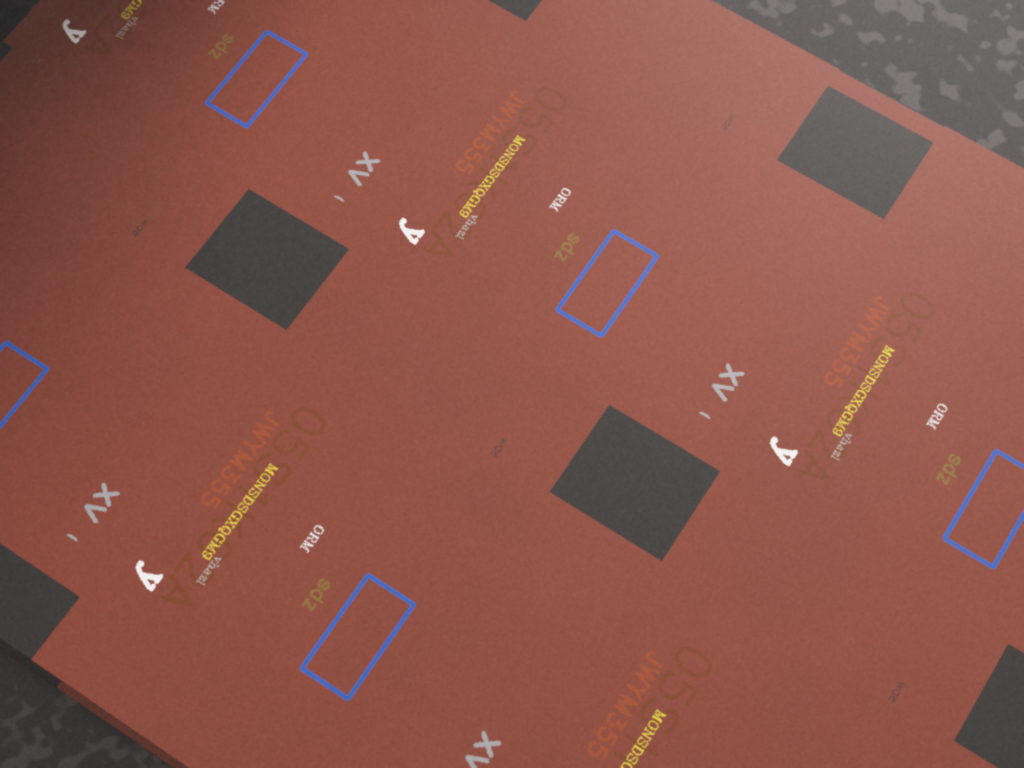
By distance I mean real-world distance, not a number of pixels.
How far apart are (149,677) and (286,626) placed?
0.076ft

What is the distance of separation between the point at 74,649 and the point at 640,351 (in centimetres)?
10.7

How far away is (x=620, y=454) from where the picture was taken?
0.31m

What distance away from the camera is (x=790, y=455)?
1.014 ft

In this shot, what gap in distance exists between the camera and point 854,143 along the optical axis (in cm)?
33.3

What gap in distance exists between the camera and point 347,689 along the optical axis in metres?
0.29

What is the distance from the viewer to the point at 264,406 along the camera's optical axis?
1.023 feet

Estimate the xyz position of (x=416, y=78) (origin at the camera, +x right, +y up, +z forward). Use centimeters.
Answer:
(-1.8, 5.6, 33.8)

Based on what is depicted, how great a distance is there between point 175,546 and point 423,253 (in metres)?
0.07

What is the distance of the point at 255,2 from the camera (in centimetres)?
34.4

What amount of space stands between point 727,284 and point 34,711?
140mm

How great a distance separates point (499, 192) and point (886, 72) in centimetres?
8.7

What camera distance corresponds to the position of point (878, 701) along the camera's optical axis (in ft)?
0.96

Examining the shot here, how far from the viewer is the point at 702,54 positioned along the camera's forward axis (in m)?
0.34

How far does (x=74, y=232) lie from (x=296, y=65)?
0.168 feet

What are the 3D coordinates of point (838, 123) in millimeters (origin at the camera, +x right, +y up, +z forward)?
(60, 47, 334)

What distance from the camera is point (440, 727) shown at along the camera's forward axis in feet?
0.95

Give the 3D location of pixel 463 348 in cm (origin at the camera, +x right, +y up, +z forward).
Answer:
(-0.8, 0.6, 31.6)
